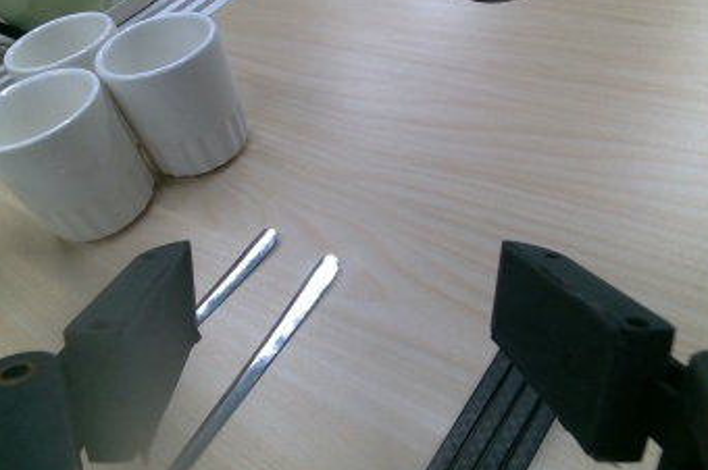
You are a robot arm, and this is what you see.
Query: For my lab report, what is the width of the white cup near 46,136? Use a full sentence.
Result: The width across the white cup near 46,136 works out to 0.06 m.
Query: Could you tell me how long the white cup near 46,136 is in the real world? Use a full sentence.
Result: Lengthwise, the white cup near 46,136 comes in at around 0.09 m.
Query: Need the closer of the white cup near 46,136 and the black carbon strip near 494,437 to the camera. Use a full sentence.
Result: Checking the white cup near 46,136 against the black carbon strip near 494,437, the one with less depth is the black carbon strip.
